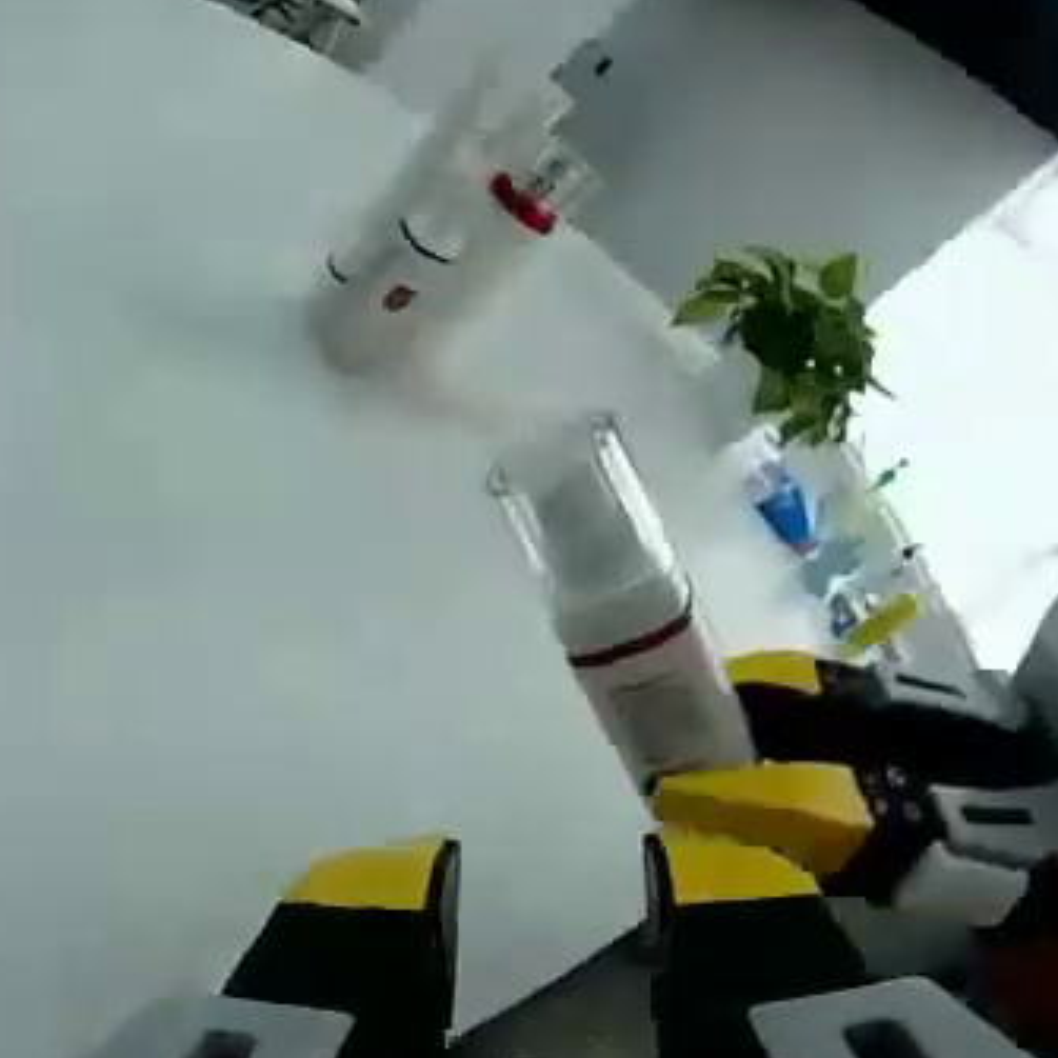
Which way across the photo must the white bottle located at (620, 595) be dragged so that it reaches the green potted plant? Answer right or left.
right
Starting from the green potted plant, which way in the image do you go to reach the white bottle: up or down?
down
With the gripper fingers opening to 1 centimeter, is the white bottle too wide to fit between them?
yes
